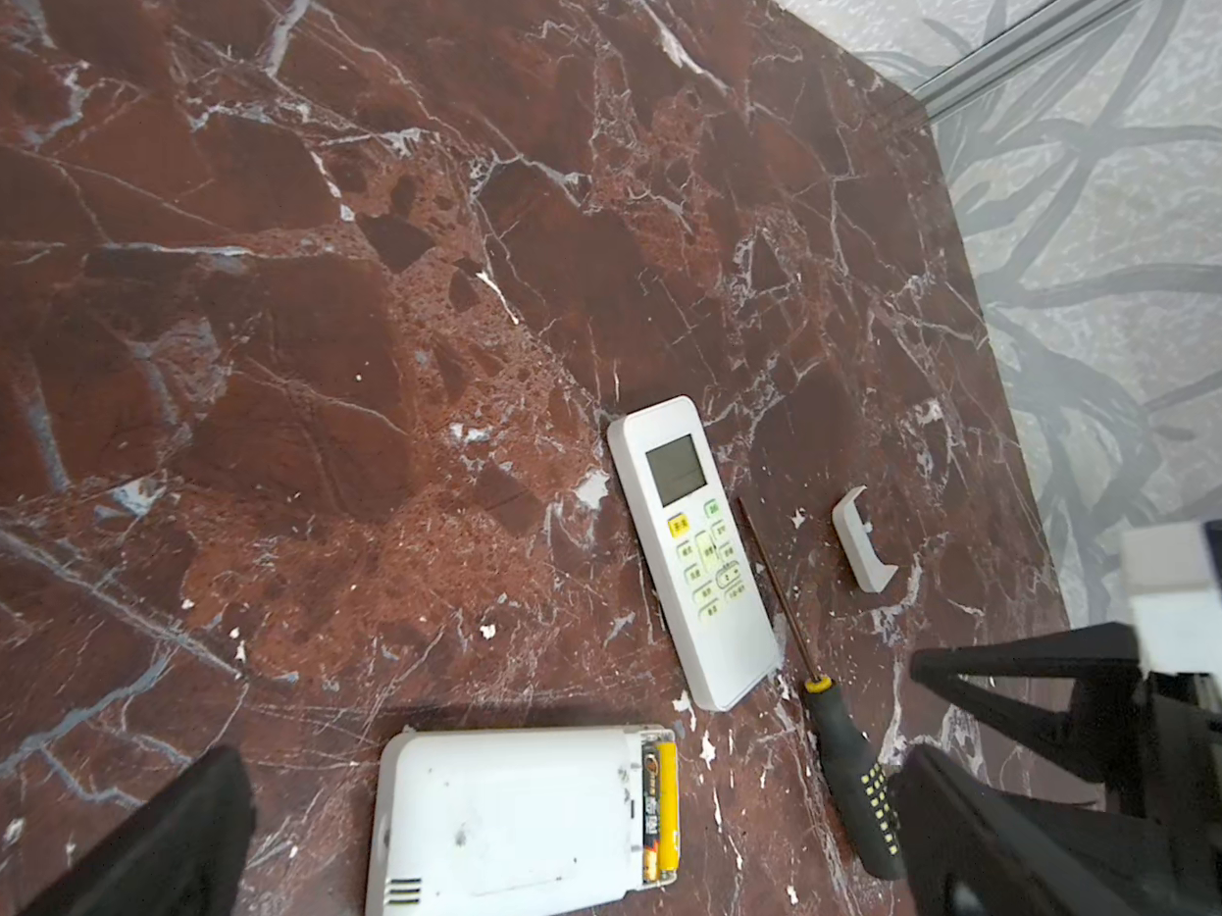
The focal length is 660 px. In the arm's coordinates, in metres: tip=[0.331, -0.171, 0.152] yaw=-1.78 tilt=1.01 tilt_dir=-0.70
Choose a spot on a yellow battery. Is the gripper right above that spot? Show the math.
Yellow battery: at (666, 748)
Spot straight below the gripper: (279, 742)
Gap right in the picture ≈ 0.151 m
Gap up in the picture ≈ -0.008 m
Picture right, in the arm's axes = (cos(yaw), sin(yaw)) = (cos(-1.78), sin(-1.78)) = (-0.208, -0.978)
Picture up, in the arm's axes = (-sin(yaw), cos(yaw)) = (0.978, -0.208)
Move = gap right * picture right + gap up * picture up = 0.151 * (-0.208, -0.978) + (-0.008) * (0.978, -0.208) = (-0.039, -0.146) m
New position = tip + move = (0.331, -0.171) + (-0.039, -0.146) = (0.292, -0.317) m
Length of the move = sqrt((-0.039)^2 + (-0.146)^2) = 0.151 m
Lined up (within 0.02 m)? 0.151 >= 0.02, so no
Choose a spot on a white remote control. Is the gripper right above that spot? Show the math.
White remote control: at (718, 622)
Spot straight below the gripper: (279, 742)
Gap right in the picture ≈ 0.182 m
Gap up in the picture ≈ 0.040 m
Picture right, in the arm's axes = (cos(yaw), sin(yaw)) = (cos(-1.78), sin(-1.78)) = (-0.208, -0.978)
Picture up, in the arm's axes = (-sin(yaw), cos(yaw)) = (0.978, -0.208)
Move = gap right * picture right + gap up * picture up = 0.182 * (-0.208, -0.978) + 0.040 * (0.978, -0.208) = (0.001, -0.186) m
New position = tip + move = (0.331, -0.171) + (0.001, -0.186) = (0.332, -0.357) m
Length of the move = sqrt(0.001^2 + (-0.186)^2) = 0.186 m
Lined up (within 0.02 m)? 0.186 >= 0.02, so no
